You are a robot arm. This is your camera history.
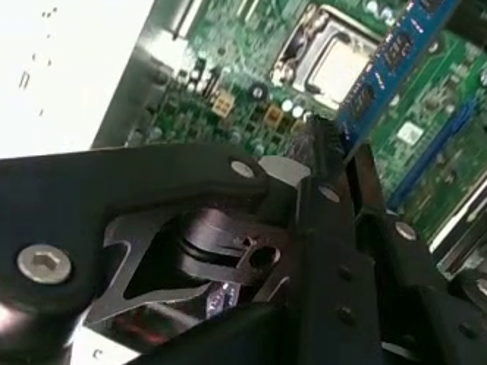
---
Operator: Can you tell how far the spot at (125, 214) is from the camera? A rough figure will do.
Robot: approx. 9 cm
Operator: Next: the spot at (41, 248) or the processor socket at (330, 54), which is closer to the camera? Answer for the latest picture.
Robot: the spot at (41, 248)
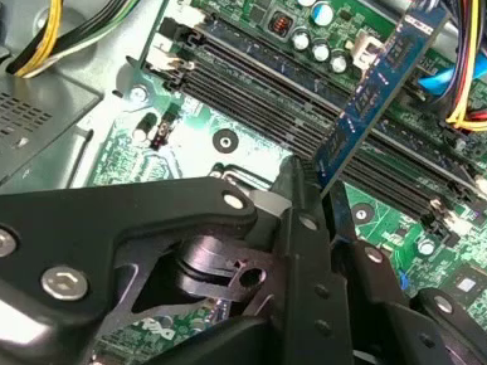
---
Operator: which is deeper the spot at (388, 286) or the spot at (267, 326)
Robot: the spot at (388, 286)
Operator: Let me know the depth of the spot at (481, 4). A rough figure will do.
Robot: approx. 15 cm
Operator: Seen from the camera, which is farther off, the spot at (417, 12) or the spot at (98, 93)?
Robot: the spot at (98, 93)
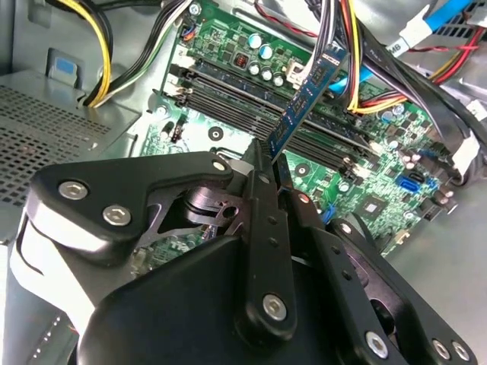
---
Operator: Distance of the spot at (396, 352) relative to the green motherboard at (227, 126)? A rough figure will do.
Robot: approx. 19 cm
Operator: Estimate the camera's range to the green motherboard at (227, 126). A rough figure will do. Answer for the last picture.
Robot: approx. 23 cm
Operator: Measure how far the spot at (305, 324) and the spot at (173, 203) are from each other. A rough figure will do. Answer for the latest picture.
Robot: approx. 6 cm
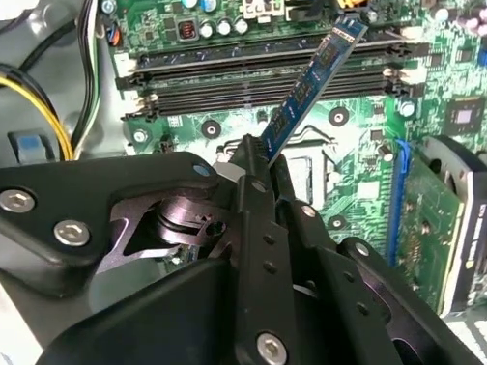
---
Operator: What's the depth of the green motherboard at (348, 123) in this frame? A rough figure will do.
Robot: approx. 23 cm
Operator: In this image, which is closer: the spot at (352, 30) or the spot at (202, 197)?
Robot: the spot at (202, 197)
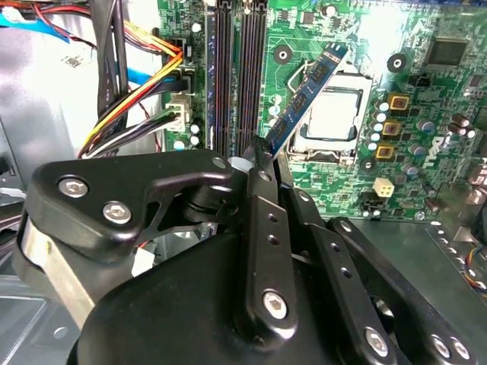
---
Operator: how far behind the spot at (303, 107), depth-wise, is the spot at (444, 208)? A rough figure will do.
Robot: approx. 9 cm
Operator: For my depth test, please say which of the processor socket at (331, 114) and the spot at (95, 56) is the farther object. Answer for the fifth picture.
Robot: the processor socket at (331, 114)
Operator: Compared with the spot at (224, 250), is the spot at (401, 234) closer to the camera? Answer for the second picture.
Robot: no
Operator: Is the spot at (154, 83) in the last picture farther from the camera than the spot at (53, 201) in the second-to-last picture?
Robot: yes
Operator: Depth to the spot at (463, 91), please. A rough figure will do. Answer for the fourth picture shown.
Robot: approx. 22 cm
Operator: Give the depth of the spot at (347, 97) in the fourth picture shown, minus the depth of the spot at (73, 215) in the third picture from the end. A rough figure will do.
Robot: 15 cm
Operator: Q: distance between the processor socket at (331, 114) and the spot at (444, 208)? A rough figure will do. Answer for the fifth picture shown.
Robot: approx. 13 cm
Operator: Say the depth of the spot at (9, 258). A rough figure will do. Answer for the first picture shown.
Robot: approx. 7 cm
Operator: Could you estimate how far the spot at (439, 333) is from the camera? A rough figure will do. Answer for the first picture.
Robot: approx. 9 cm
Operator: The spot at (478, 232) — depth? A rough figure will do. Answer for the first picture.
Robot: approx. 38 cm
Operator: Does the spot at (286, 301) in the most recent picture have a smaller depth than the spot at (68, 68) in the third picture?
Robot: yes
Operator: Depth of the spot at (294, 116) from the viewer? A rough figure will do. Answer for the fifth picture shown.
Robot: approx. 16 cm
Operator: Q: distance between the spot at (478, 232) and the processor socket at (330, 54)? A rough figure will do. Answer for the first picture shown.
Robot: approx. 16 cm
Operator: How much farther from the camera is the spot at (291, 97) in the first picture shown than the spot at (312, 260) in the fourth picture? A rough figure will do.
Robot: 25 cm
